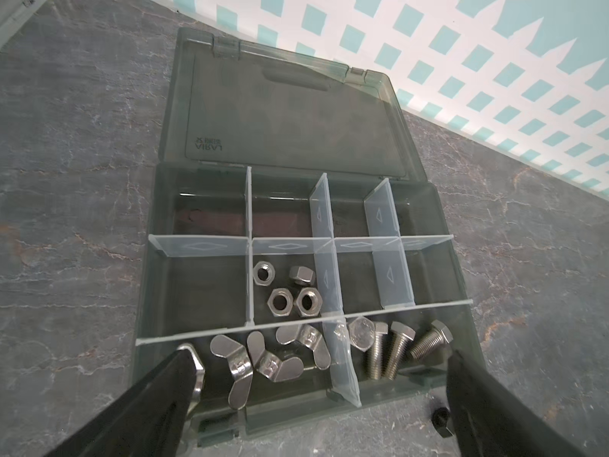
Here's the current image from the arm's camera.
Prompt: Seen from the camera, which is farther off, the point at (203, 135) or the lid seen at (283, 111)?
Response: The lid seen at (283, 111).

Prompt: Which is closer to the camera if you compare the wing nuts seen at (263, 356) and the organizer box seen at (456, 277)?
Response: The wing nuts.

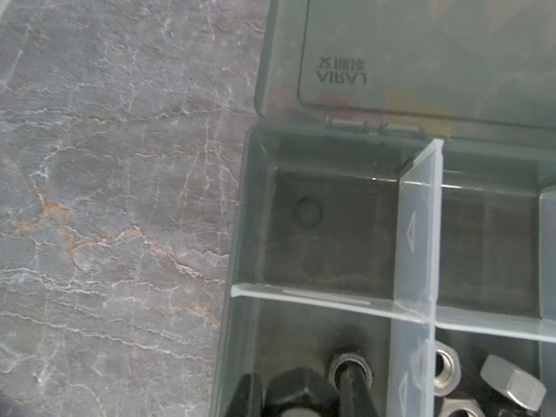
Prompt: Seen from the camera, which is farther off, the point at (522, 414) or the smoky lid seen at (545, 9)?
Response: The smoky lid seen at (545, 9).

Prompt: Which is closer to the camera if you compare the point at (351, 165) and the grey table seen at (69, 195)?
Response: The point at (351, 165).

